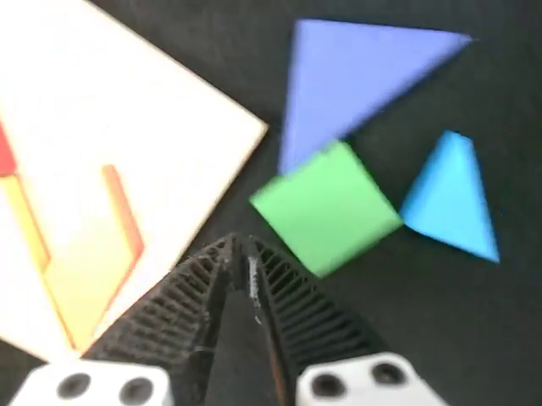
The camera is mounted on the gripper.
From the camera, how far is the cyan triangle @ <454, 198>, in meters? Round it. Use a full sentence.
The photo places the cyan triangle @ <454, 198> at a depth of 0.13 metres.

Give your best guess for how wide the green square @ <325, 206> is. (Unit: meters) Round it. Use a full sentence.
In reality, the green square @ <325, 206> is 0.04 metres wide.

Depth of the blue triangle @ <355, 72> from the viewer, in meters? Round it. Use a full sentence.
The z-distance from the camera to the blue triangle @ <355, 72> is 0.12 metres.

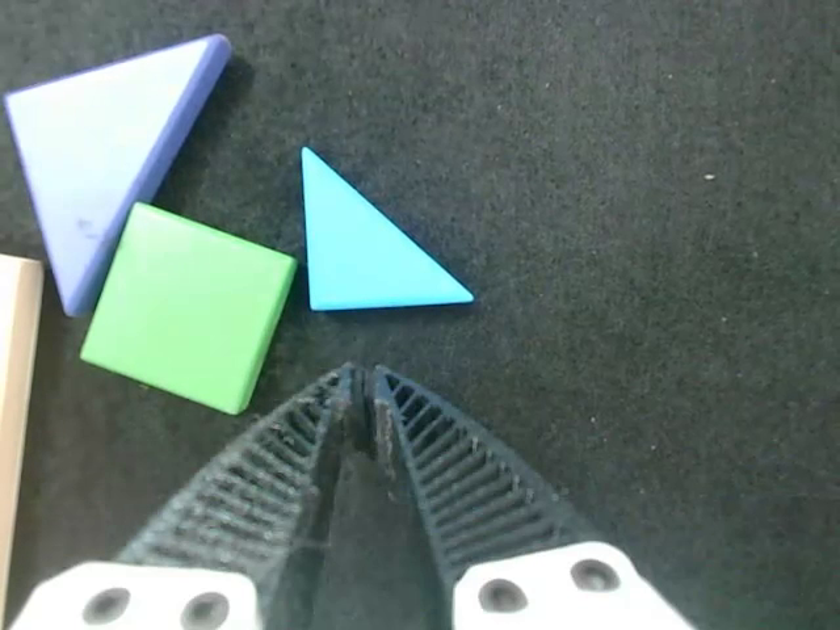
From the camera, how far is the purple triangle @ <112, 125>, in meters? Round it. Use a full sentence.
The photo places the purple triangle @ <112, 125> at a depth of 0.13 metres.

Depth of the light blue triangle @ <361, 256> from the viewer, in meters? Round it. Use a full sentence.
The z-distance from the camera to the light blue triangle @ <361, 256> is 0.13 metres.

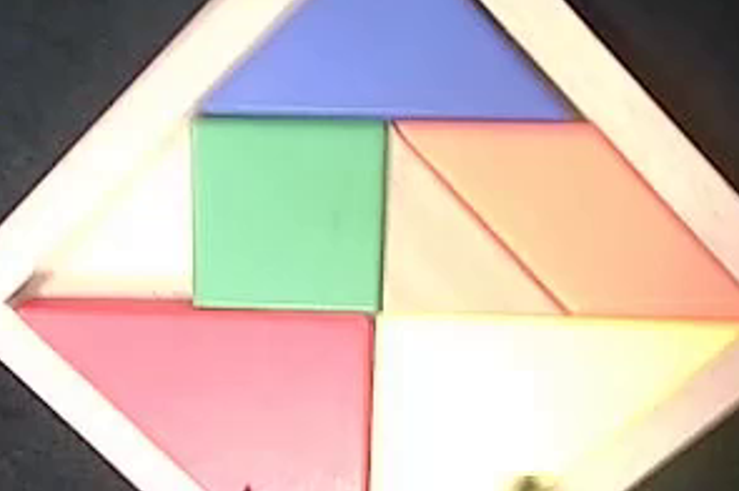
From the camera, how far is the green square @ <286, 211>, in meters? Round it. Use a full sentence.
The photo places the green square @ <286, 211> at a depth of 0.21 metres.

